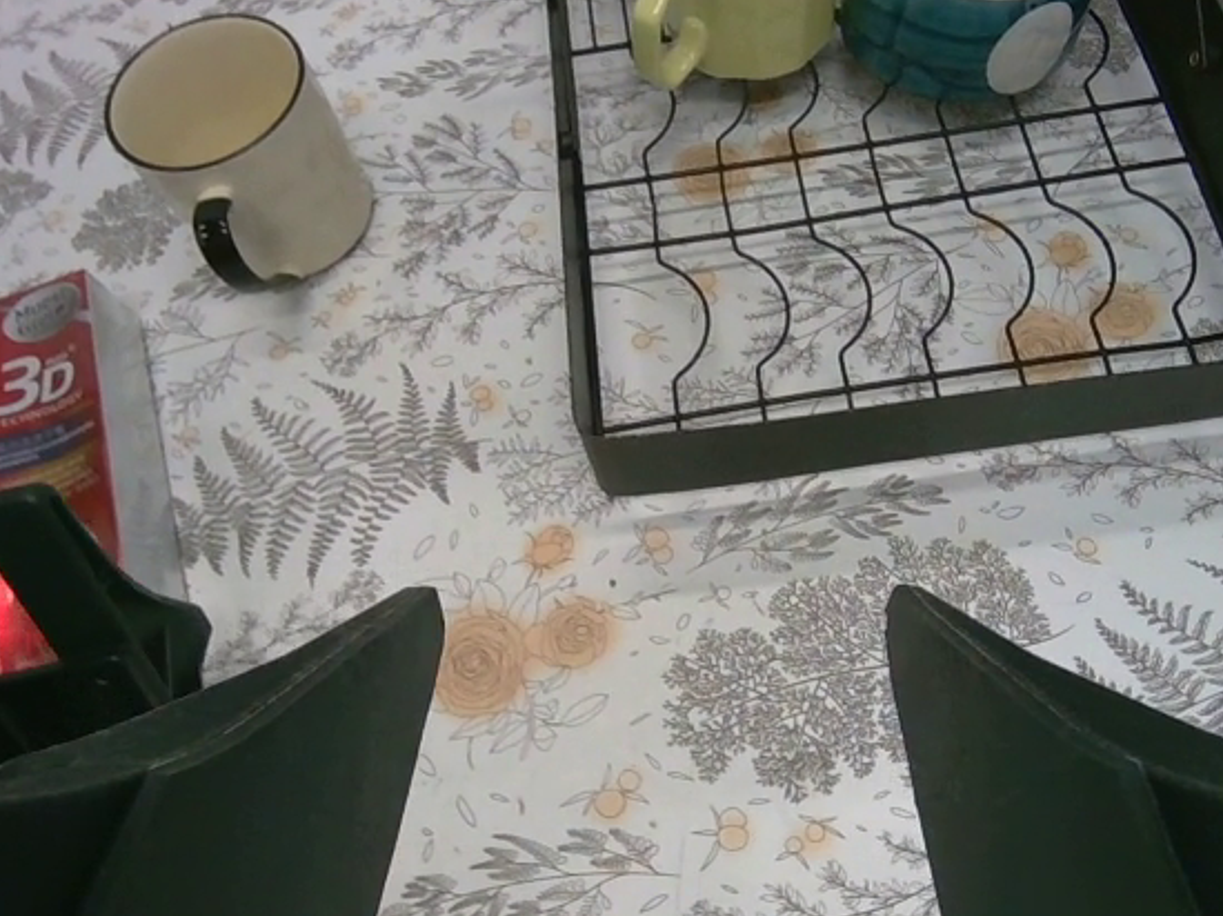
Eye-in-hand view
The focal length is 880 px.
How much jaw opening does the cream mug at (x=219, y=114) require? 8.2 cm wide.
